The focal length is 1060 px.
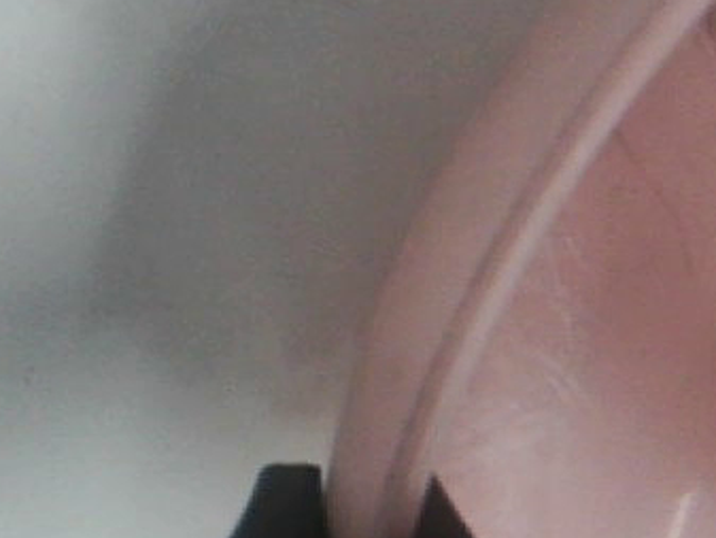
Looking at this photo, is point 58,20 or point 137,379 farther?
point 137,379

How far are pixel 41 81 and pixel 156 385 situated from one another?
0.042 m

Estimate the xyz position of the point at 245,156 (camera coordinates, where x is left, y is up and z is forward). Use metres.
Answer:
(0.014, 0.014, 0.131)

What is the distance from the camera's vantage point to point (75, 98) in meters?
0.120

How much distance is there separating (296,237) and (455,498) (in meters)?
0.040

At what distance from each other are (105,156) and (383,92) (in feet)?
0.118

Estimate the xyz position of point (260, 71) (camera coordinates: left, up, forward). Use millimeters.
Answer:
(12, 24, 128)

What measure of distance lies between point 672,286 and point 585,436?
0.020m

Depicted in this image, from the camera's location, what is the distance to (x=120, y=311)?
5.22 inches

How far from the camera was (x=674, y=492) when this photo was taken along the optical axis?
0.136 metres

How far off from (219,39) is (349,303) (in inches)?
1.59

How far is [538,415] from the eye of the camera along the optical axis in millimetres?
121

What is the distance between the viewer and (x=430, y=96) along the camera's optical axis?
0.138m

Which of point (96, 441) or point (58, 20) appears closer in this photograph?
point (58, 20)

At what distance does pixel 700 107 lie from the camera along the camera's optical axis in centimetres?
11.6

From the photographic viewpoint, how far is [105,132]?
0.404ft

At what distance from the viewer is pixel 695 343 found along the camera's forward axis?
13.0 cm

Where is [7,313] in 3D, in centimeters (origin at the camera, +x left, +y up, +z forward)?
(4.2, -0.5, 12.7)

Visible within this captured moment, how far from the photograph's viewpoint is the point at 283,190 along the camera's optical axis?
0.442 feet

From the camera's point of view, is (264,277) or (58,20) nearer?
(58,20)
